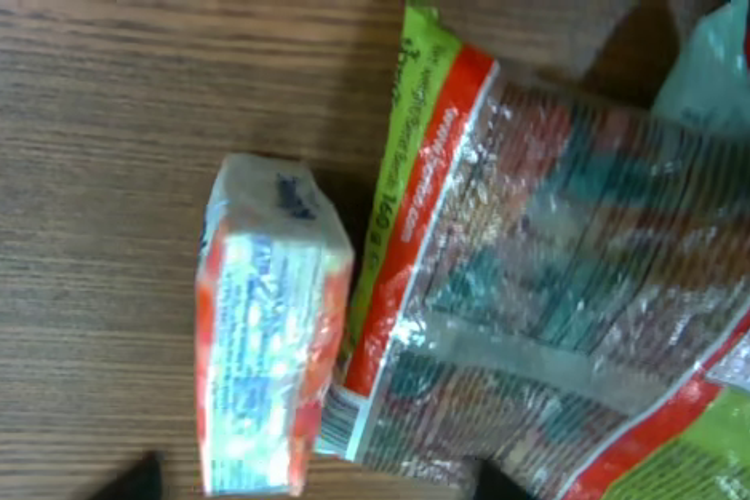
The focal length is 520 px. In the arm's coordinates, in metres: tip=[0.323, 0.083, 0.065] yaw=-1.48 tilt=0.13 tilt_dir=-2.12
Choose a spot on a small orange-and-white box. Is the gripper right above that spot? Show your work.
Small orange-and-white box: at (271, 366)
Going straight down, the gripper lands at: (305, 394)
Gap right in the image ≈ -0.007 m
Gap up in the image ≈ 0.009 m
Image right, in the arm's axes = (cos(yaw), sin(yaw)) = (cos(-1.48), sin(-1.48)) = (0.091, -0.996)
Image up, in the arm's axes = (-sin(yaw), cos(yaw)) = (0.996, 0.091)
Move = gap right * image right + gap up * image up = -0.007 * (0.091, -0.996) + 0.009 * (0.996, 0.091) = (0.008, 0.008) m
Target = tip + move = (0.323, 0.083) + (0.008, 0.008) = (0.331, 0.091) m
Length of the move = sqrt(0.008^2 + 0.008^2) = 0.011 m
Lined up (within 0.02 m)? 0.011 < 0.02, so yes
